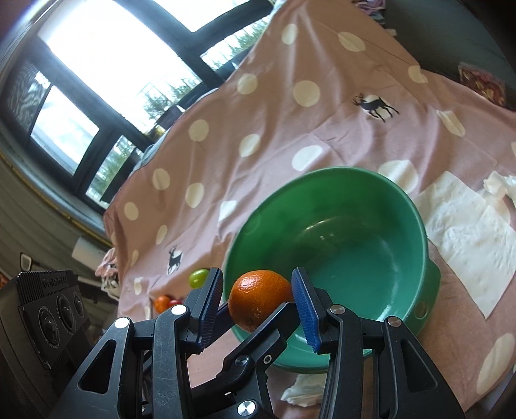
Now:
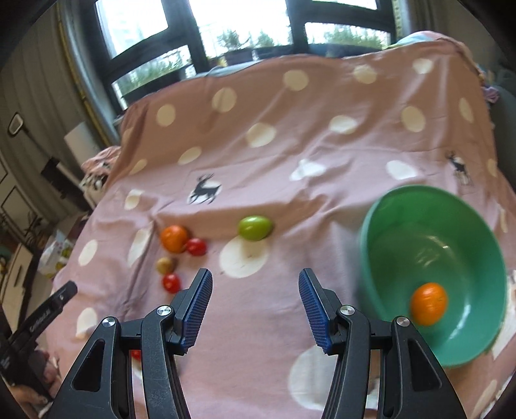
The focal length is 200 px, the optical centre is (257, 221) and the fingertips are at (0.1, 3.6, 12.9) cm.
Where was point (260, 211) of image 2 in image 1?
[199, 265]
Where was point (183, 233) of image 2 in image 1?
[166, 299]
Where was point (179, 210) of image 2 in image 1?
[161, 284]
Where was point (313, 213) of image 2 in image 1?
[228, 250]
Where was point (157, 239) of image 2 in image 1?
[155, 310]
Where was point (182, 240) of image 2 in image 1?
[166, 304]
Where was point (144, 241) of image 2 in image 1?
[148, 314]
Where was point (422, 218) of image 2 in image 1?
[315, 205]
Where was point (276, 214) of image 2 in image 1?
[209, 262]
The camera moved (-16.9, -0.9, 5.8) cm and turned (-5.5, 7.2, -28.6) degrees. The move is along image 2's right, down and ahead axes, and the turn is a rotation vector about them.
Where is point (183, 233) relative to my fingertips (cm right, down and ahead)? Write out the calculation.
In image 1: (166, 299)
Lens distortion: too large to triangulate
Depth ≈ 27.9 cm
Right of the camera ≈ -10.8 cm
Down from the camera ≈ 1.8 cm
From the fingertips = (right, down, depth) − fingertips = (-10.8, 1.8, 27.9) − (0.1, 3.6, 12.9) = (-10.9, -1.8, 15.0) cm
Between the fingers? no
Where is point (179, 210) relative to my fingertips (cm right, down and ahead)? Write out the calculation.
In image 1: (161, 284)
Lens distortion: too large to triangulate
Depth ≈ 30.6 cm
Right of the camera ≈ -12.6 cm
Down from the camera ≈ -1.7 cm
From the fingertips = (right, down, depth) − fingertips = (-12.6, -1.7, 30.6) − (0.1, 3.6, 12.9) = (-12.7, -5.3, 17.7) cm
Between the fingers? no
